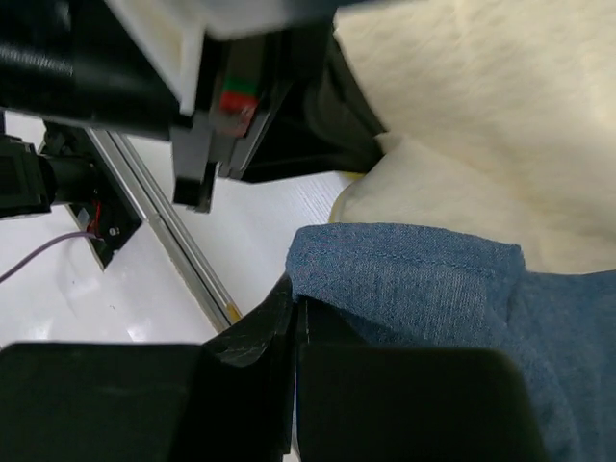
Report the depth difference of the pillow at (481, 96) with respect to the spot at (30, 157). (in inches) -7.0
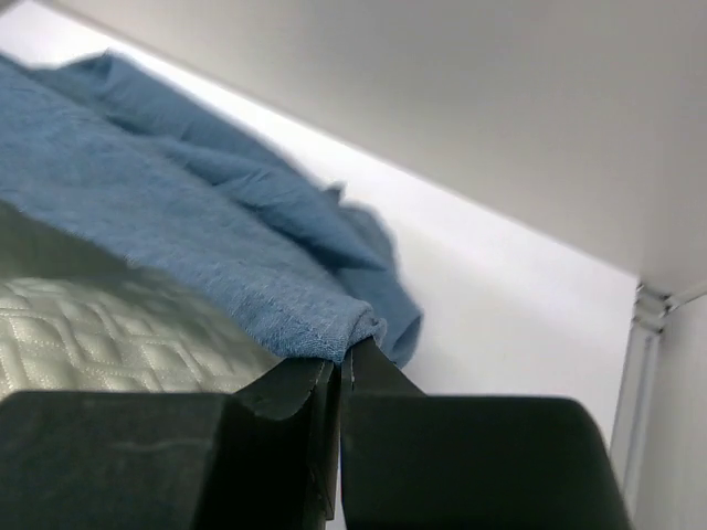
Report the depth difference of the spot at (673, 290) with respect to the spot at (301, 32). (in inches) 3.4
